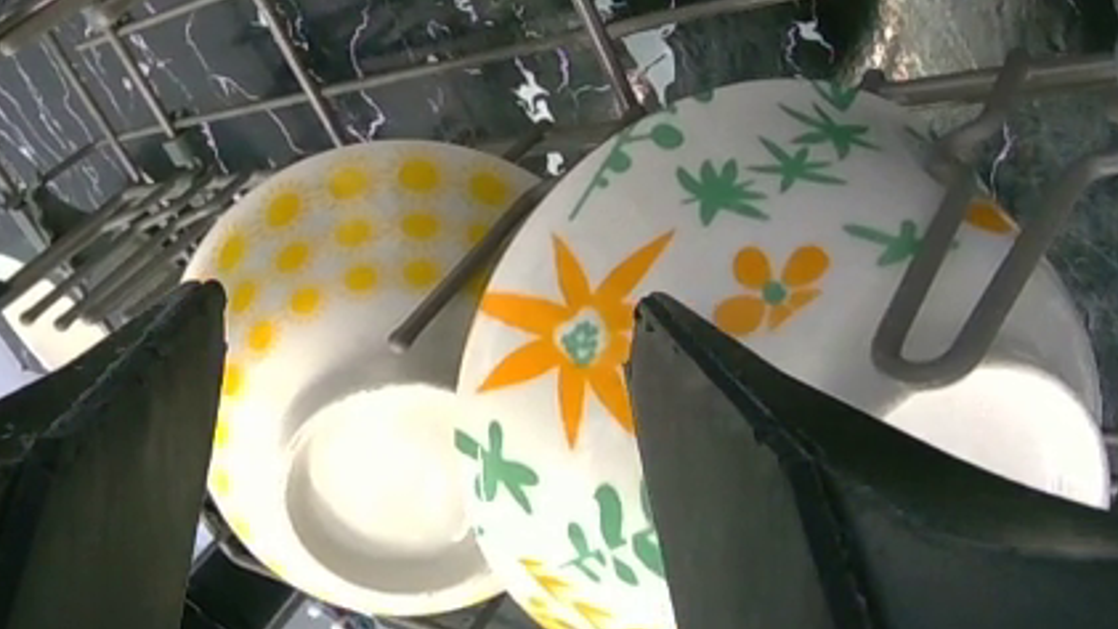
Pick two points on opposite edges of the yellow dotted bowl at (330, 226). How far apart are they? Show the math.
Physical span ~ 10.3 cm
Opposite edges: (327, 604), (368, 144)
Span in the image = sqrt((368 - 327)**2 + (604 - 144)**2) = 462 px
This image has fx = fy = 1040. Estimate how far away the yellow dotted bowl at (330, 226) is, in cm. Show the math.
Distance = focal length * physical span / span in the image = 1040 * 10.3 / 462 = 23.2 cm
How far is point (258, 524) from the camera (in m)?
0.23
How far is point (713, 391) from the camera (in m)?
0.10
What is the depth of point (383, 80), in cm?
35.5
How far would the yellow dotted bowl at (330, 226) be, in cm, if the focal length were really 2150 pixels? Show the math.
Distance = focal length * physical span / span in the image = 2150 * 10.3 / 462 = 47.9 cm
